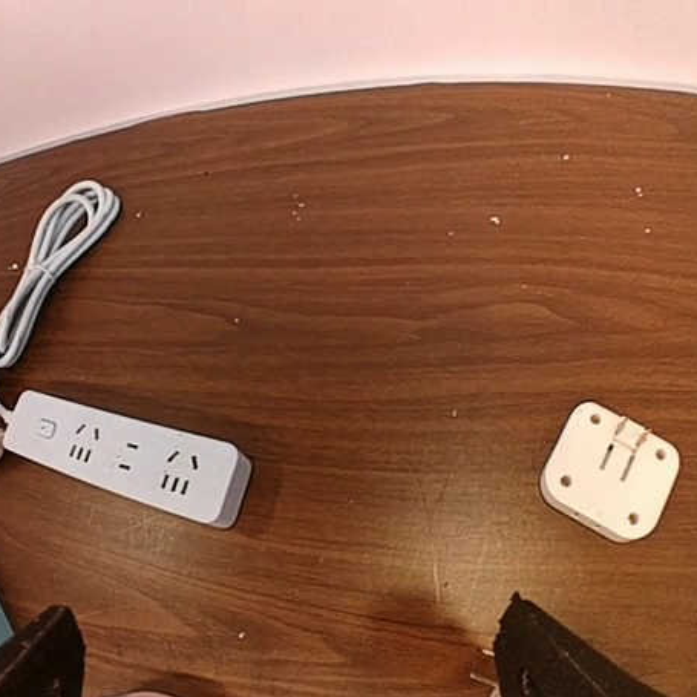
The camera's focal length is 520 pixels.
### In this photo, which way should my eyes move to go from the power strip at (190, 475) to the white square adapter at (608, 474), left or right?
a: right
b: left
a: right

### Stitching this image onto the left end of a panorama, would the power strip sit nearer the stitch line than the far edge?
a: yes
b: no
b: no

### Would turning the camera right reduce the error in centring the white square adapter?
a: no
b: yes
b: yes

